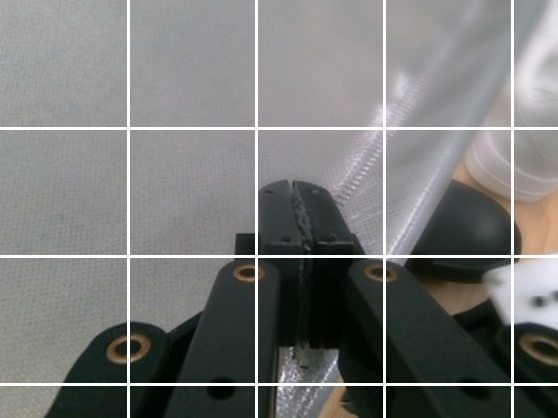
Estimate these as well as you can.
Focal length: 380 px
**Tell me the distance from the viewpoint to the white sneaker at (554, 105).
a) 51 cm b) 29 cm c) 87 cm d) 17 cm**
b

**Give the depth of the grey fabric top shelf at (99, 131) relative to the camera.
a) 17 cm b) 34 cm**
a

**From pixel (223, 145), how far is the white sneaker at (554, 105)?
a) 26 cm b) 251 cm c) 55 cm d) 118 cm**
a

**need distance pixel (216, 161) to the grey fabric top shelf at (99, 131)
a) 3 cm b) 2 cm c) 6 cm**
c

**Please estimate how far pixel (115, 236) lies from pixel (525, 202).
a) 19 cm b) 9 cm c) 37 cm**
c

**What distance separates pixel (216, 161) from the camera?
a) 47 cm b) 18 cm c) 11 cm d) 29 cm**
b

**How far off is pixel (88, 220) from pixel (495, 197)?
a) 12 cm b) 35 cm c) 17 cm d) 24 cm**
b

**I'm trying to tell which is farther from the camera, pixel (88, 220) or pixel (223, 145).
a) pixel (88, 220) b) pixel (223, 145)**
b

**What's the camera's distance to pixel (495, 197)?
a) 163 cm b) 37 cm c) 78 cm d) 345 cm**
b

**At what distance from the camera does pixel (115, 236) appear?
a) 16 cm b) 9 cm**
a

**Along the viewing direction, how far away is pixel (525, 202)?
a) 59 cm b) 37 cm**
b

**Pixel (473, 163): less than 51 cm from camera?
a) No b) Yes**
b

